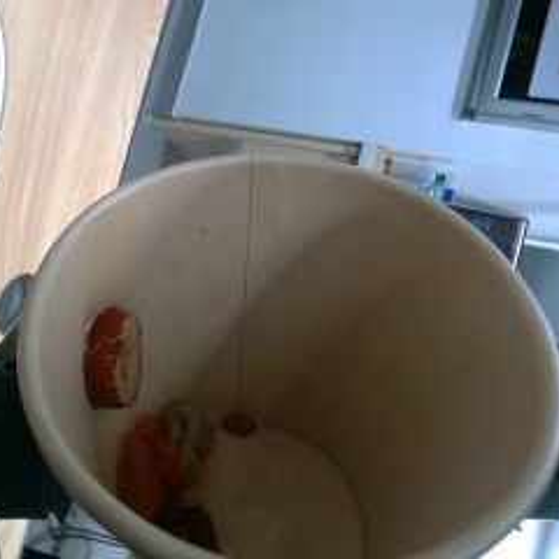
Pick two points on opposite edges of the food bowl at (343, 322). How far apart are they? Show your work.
Physical size: about 7.3 cm
Opposite edges: (19, 357), (557, 357)
Apparent size = 557 - 19 = 538 px
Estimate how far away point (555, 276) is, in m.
1.828
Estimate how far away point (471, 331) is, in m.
0.085
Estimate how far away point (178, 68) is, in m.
1.622
